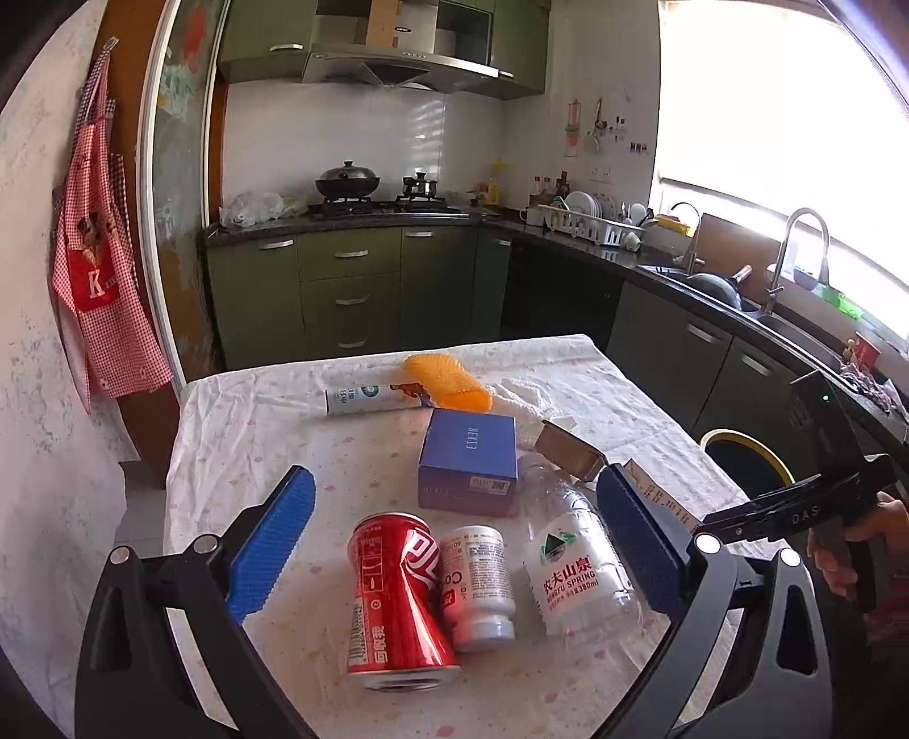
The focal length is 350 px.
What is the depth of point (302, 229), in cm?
125.2
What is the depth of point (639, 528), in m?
0.077
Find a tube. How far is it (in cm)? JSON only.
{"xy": [370, 398], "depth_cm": 37.3}
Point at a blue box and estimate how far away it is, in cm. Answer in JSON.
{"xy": [469, 461], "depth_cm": 26.4}
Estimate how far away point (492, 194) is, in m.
1.976
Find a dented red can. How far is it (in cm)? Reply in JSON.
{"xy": [398, 592], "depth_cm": 15.8}
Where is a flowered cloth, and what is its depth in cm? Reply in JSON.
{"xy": [256, 432], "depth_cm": 33.5}
